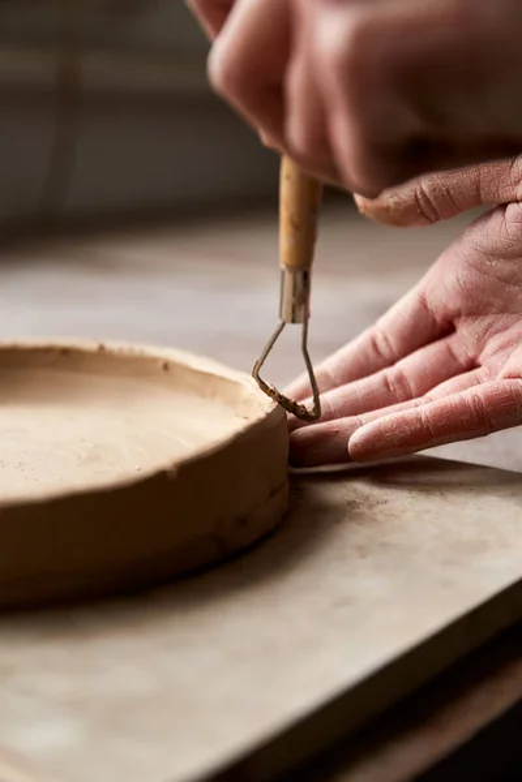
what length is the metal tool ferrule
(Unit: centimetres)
2.1

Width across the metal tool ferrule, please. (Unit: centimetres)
1.1

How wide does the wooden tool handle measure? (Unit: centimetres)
1.4

